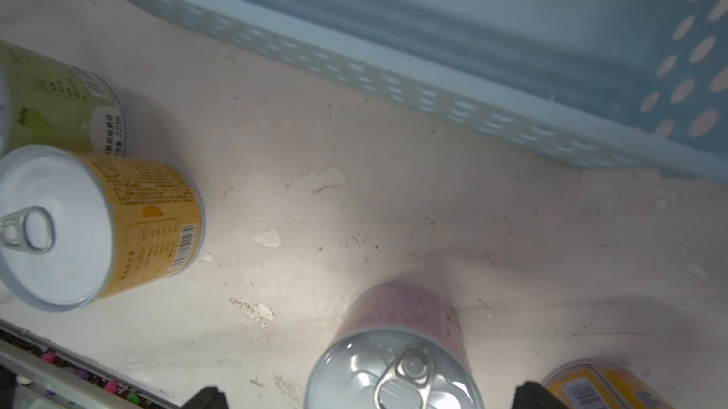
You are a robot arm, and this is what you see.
1. To point directly at the yellow can at column 94, row 224, which way does the arm need to shift in the wrist camera view, upward or downward?
(a) up (b) down
(a)
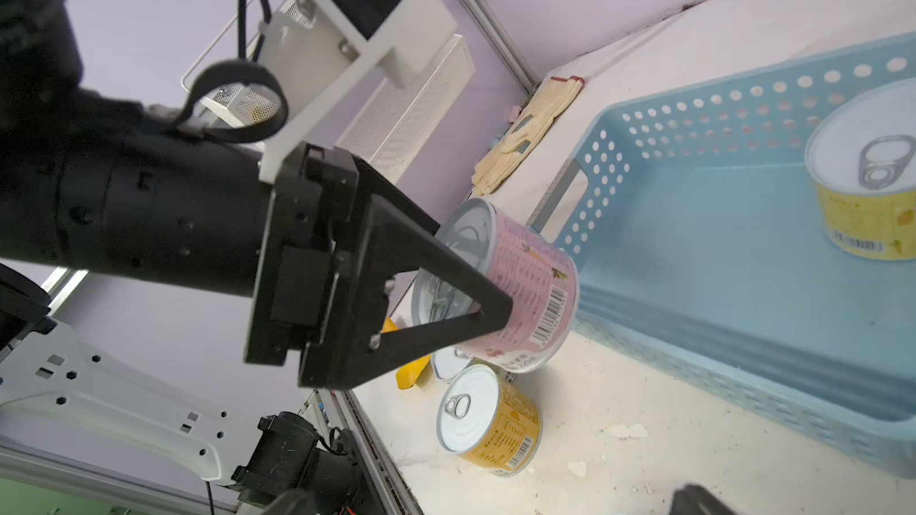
2. To point directly at the pink can at column 501, row 246, which way does the arm need to shift in the wrist camera view, upward or downward?
(a) down (b) up
(b)
